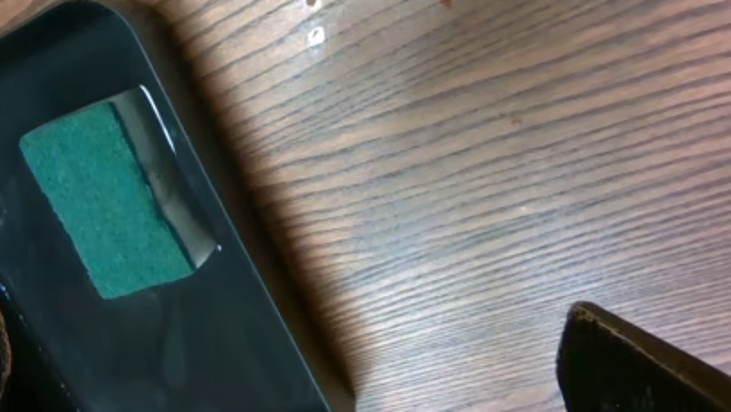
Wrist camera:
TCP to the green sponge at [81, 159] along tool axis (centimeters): 16.0
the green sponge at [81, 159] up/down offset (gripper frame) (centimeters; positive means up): -5.5
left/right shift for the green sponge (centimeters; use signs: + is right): -9.2
